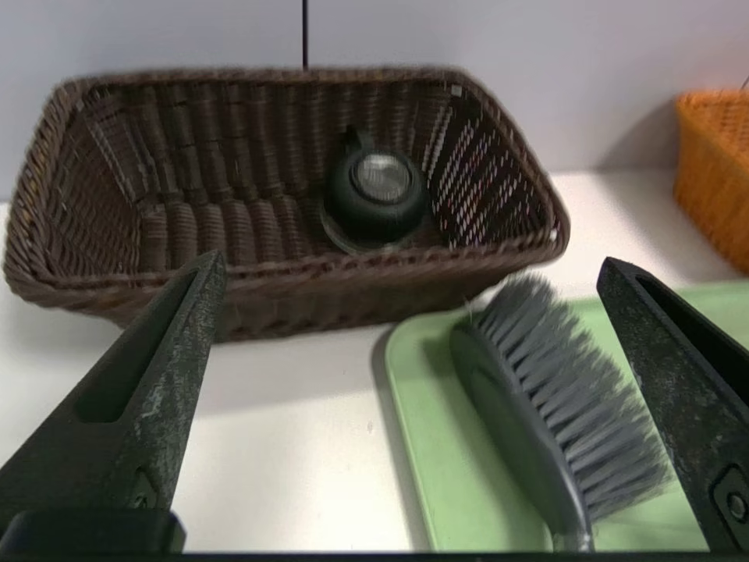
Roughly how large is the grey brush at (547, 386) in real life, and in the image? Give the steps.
True span ≈ 13.6 cm
Edge pixels: (494, 297), (620, 509)
Span in the image = sqrt((620 - 494)^2 + (509 - 297)^2) = 247 px
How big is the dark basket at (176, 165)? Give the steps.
True span ≈ 30.3 cm
Edge pixels: (10, 206), (561, 203)
Span in the image = sqrt((561 - 10)^2 + (206 - 203)^2) = 551 px
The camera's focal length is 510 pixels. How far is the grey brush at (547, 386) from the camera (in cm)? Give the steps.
Depth = focal length * true span / span in the image = 510 * 13.6 / 247 = 28.1 cm
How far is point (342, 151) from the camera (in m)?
0.400
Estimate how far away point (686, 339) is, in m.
0.091
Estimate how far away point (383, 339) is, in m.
0.345
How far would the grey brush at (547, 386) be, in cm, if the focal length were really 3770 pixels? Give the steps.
Depth = focal length * true span / span in the image = 3770 * 13.6 / 247 = 207.6 cm
